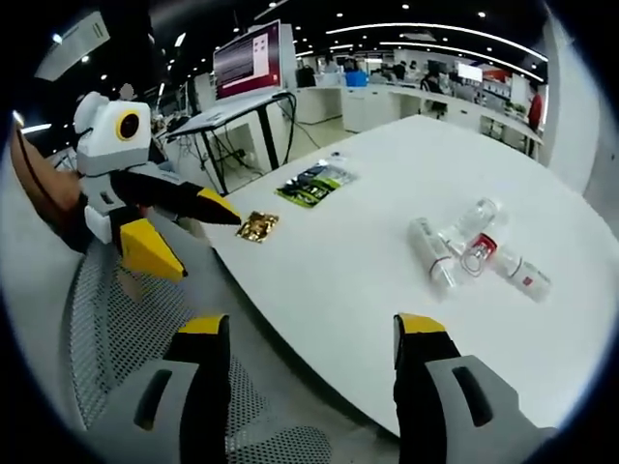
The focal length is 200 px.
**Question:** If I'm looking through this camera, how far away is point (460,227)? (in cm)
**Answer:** Around 28.2 centimetres.

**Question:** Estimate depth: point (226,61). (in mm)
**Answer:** Around 494 millimetres.

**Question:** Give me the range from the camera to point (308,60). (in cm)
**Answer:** Around 407.0 centimetres.

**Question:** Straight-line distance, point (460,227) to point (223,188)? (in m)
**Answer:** Around 1.668 metres.

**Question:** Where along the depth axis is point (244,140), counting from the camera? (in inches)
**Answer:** Around 75.1 inches.

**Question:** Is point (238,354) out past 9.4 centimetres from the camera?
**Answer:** Yes.

